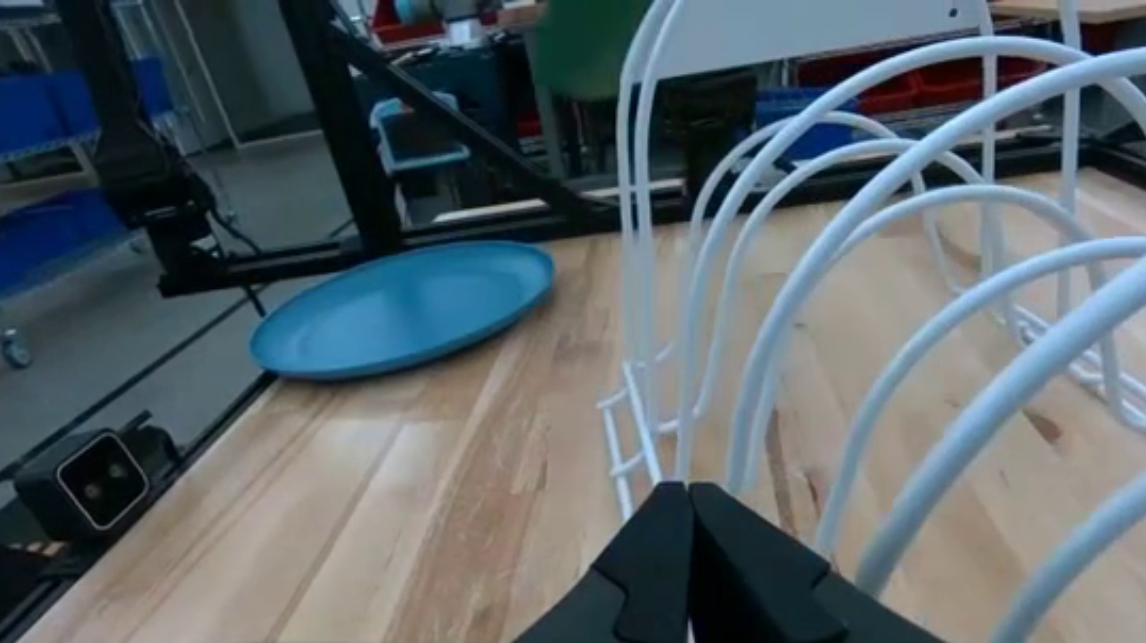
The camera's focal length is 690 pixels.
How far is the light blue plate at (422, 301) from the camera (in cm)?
56.8
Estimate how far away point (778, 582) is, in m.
0.071
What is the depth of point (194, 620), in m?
0.318
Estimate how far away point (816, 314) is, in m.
0.486
